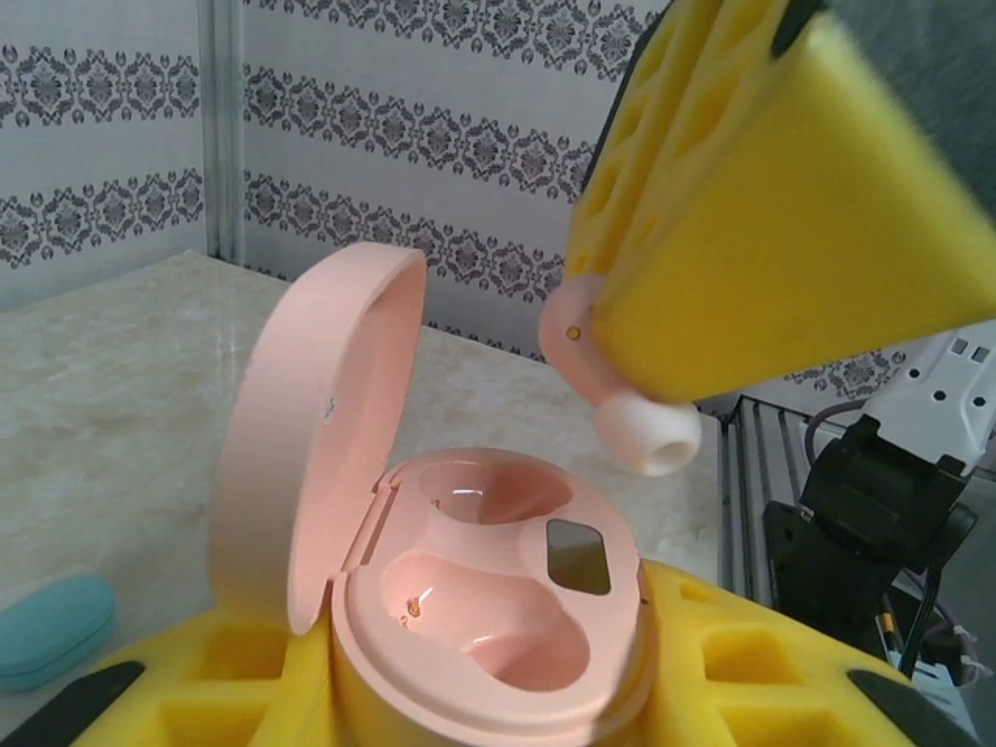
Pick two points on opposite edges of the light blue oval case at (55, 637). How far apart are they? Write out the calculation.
Real size ≈ 4.3 cm
Edges: (32, 595), (71, 666)
Size in the image = √((71 − 32)² + (666 − 595)²) = 81 px
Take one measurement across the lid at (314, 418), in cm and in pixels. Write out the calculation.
Real size ≈ 4.3 cm
Edges: (249, 615), (372, 245)
Size in the image = √((372 − 249)² + (615 − 245)²) = 390 px
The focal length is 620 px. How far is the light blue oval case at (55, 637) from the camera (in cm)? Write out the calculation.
Distance = focal length × real size ÷ size in the image = 620 × 4.3 ÷ 81 = 32.9 cm
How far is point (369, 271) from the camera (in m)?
0.068
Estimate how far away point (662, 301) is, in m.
0.069
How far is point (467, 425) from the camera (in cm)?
57.8
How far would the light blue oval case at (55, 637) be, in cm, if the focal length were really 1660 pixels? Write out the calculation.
Distance = focal length × real size ÷ size in the image = 1660 × 4.3 ÷ 81 = 88.1 cm
